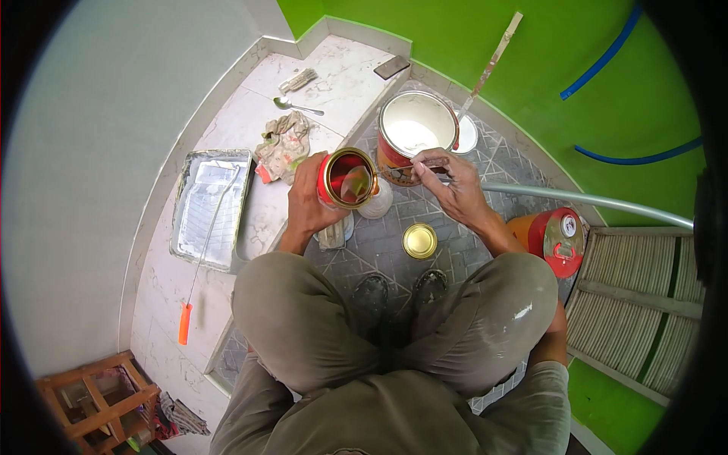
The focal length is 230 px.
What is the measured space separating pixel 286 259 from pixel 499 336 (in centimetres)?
25.2

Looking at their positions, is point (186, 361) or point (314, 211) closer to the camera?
point (314, 211)

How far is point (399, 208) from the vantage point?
0.67 meters

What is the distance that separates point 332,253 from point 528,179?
2.352 feet

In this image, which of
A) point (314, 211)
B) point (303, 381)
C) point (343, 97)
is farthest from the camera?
point (343, 97)

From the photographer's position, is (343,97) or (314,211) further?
(343,97)

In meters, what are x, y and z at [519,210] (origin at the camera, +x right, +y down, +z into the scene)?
(0.543, -0.059, 0.638)

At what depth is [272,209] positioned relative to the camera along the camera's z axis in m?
0.62

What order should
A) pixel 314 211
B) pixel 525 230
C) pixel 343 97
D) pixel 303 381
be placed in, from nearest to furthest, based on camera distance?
pixel 303 381
pixel 314 211
pixel 525 230
pixel 343 97

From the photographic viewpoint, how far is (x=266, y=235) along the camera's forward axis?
0.62 metres

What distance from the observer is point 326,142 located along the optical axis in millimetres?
614

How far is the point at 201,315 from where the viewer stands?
63.1cm

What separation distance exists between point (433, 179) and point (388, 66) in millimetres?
541

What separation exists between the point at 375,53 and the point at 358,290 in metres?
0.75

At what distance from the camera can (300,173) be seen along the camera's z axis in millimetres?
399

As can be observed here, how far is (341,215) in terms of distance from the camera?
44.2 centimetres

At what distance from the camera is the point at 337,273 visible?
67.1cm

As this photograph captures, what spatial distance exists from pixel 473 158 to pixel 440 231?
0.26 m

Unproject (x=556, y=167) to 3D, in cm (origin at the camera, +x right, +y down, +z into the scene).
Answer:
(72.1, -21.6, 58.4)

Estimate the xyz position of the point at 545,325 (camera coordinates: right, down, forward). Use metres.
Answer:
(0.216, 0.111, 0.183)

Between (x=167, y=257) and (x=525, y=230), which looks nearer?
(x=525, y=230)

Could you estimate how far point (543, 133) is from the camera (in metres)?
0.51

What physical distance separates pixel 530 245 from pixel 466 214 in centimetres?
33.5
